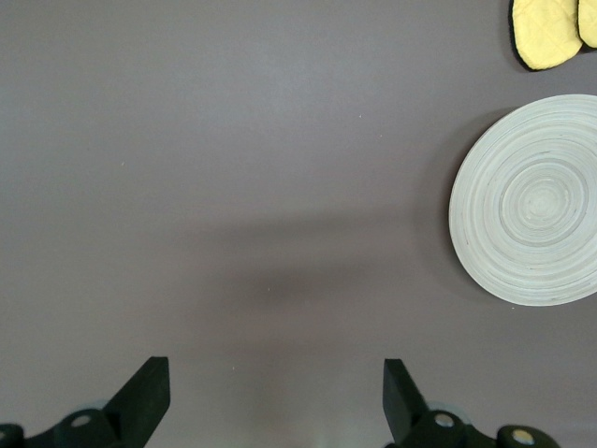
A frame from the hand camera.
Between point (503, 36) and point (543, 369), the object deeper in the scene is point (543, 369).
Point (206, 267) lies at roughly 55 cm from the camera.
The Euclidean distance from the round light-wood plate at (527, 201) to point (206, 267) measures 48 cm.
